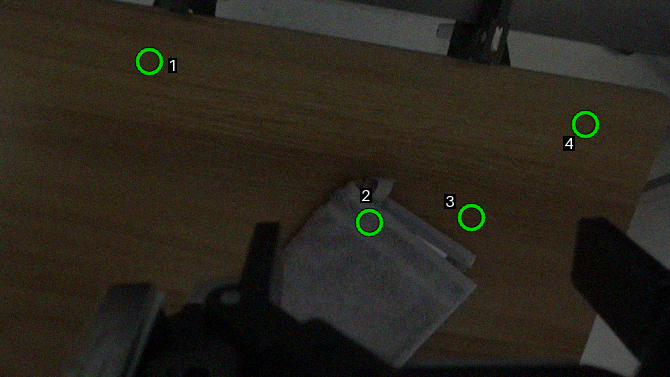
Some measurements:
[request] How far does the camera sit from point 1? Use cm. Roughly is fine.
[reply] around 50 centimeters
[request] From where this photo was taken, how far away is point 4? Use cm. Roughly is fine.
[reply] around 50 centimeters
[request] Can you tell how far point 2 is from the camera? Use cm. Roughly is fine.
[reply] around 53 centimeters
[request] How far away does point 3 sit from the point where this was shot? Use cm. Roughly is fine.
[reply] around 53 centimeters
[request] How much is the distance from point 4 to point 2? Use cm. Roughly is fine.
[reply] around 22 centimeters
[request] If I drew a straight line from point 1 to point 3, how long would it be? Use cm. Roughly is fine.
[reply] around 34 centimeters
